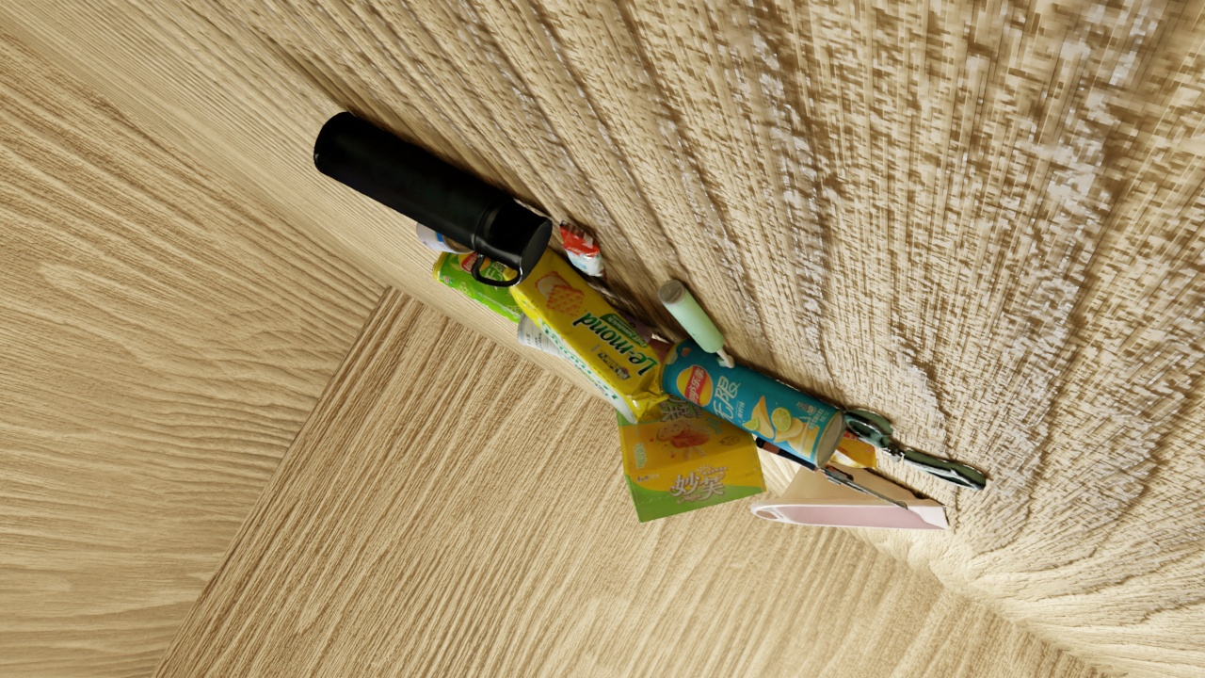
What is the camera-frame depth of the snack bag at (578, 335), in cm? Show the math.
Edge pixels: (532, 269), (659, 403)
Physical size parallel to the image plane ≈ 21.7 cm
Apparent size = √((659 − 532)² + (403 − 269)²) = 185 px
Focal length ≈ 860 px
Depth = focal length × physical size ÷ apparent size = 860 × 21.7 ÷ 185 = 100.9 cm
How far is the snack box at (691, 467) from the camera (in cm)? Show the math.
Edge pixels: (623, 469), (752, 437)
Physical size parallel to the image plane ≈ 16.7 cm
Apparent size = √((752 − 623)² + (469 − 437)²) = 133 px
Depth = focal length × physical size ÷ apparent size = 860 × 16.7 ÷ 133 = 108.0 cm
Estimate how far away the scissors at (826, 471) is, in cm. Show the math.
Edge pixels: (755, 438), (904, 506)
Physical size parallel to the image plane ≈ 19.1 cm
Apparent size = √((904 − 755)² + (506 − 438)²) = 164 px
Depth = focal length × physical size ÷ apparent size = 860 × 19.1 ÷ 164 = 100.2 cm
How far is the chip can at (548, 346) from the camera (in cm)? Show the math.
Edge pixels: (517, 340), (671, 345)
Physical size parallel to the image plane ≈ 21.0 cm
Apparent size = √((671 − 517)² + (345 − 340)²) = 154 px
Depth = focal length × physical size ÷ apparent size = 860 × 21.0 ÷ 154 = 117.3 cm
